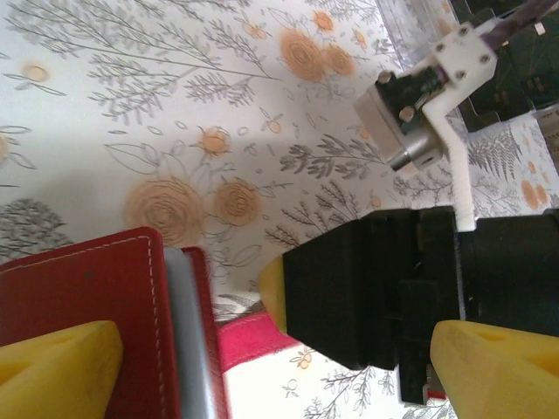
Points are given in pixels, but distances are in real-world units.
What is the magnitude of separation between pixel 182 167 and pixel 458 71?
5.43 inches

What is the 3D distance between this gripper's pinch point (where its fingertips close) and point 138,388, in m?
0.046

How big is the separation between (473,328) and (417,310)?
0.076 ft

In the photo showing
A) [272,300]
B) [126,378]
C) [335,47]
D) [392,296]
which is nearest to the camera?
[126,378]

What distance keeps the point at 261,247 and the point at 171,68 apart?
0.118 m

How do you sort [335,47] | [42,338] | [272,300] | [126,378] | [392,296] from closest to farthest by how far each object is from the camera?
[42,338], [126,378], [392,296], [272,300], [335,47]

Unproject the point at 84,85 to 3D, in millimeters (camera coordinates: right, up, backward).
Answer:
(-100, 63, -169)

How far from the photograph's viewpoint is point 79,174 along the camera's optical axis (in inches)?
6.17

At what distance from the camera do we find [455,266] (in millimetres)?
101

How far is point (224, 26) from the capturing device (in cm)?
23.2

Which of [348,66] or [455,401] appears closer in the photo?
[455,401]

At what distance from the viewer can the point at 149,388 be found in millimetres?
96

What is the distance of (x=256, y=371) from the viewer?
17.7cm

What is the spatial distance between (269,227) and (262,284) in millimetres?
42

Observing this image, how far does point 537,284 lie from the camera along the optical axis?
11.3 centimetres

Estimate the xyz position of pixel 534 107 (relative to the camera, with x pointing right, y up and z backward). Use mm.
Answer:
(236, 95, -314)

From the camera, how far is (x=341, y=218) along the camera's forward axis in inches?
9.49

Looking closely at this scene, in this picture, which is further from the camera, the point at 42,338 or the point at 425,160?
the point at 425,160

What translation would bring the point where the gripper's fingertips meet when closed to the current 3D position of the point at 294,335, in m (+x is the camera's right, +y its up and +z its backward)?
(0.004, -0.021, -0.055)

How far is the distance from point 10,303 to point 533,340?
142 mm

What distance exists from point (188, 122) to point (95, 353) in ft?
0.471

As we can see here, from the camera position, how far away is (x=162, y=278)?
10.8 centimetres

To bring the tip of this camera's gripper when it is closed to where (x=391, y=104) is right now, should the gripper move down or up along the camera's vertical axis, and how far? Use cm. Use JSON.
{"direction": "up", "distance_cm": 7.8}

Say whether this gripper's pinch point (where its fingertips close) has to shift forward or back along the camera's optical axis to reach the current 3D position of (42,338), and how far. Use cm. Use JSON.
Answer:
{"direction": "back", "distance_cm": 1.7}

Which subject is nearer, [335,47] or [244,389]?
[244,389]

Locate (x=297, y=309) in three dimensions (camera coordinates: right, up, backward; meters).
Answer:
(0.007, -0.043, -0.148)

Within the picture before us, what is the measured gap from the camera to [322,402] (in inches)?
7.57
